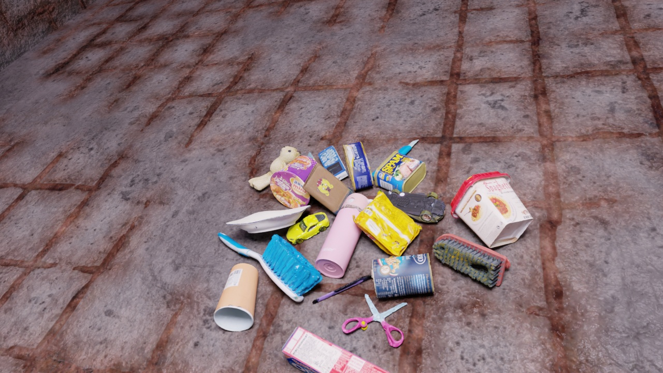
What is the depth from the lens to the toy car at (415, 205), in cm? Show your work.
Edge pixels: (392, 203), (445, 204)
Actual size parallel to the image plane ≈ 11.9 cm
Size in pixels = √((445 - 392)² + (204 - 203)²) = 53 px
Focal length ≈ 480 px
Depth = focal length · actual size / size in pixels = 480 · 11.9 / 53 = 107.8 cm
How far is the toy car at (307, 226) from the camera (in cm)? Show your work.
Edge pixels: (286, 238), (327, 217)
Actual size parallel to the image plane ≈ 10.6 cm
Size in pixels = √((327 - 286)² + (238 - 217)²) = 46 px
Depth = focal length · actual size / size in pixels = 480 · 10.6 / 46 = 110.6 cm
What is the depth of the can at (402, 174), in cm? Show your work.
Edge pixels: (379, 165), (421, 182)
Actual size parallel to the image plane ≈ 10.7 cm
Size in pixels = √((421 - 379)² + (182 - 165)²) = 45 px
Depth = focal length · actual size / size in pixels = 480 · 10.7 / 45 = 114.1 cm
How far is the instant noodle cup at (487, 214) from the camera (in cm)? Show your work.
Edge pixels: (464, 181), (523, 232)
Actual size parallel to the image plane ≈ 15.7 cm
Size in pixels = √((523 - 464)² + (232 - 181)²) = 78 px
Depth = focal length · actual size / size in pixels = 480 · 15.7 / 78 = 96.6 cm
